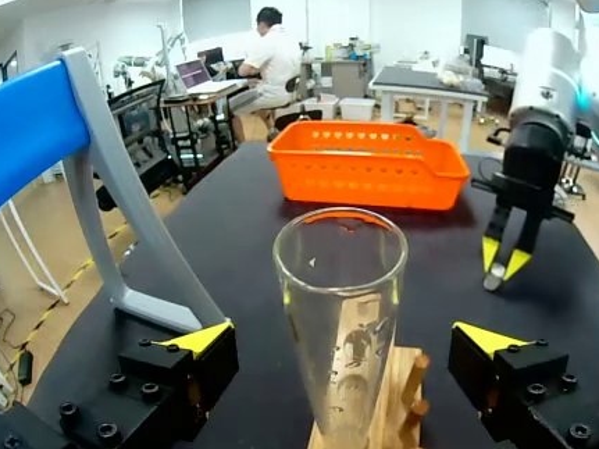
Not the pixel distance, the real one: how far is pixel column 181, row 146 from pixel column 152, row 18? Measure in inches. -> Roughly 168.0in in a straight line.
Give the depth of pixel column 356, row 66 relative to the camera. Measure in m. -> I'd estimate 3.240m.
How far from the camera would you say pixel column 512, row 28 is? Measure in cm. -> Around 321.7cm.
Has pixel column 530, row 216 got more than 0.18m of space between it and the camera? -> Yes.
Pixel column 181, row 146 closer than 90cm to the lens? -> No.
